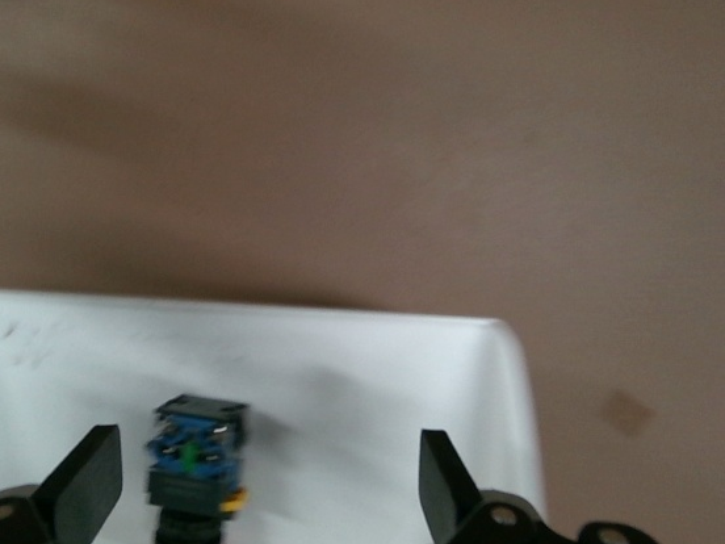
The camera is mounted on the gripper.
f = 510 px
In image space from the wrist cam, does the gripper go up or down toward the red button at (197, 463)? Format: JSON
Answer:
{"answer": "down"}
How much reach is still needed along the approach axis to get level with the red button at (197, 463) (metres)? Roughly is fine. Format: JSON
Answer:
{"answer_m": 0.05}
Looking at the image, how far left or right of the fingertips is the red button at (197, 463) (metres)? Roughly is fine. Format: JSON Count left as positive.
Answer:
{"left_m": 0.04}
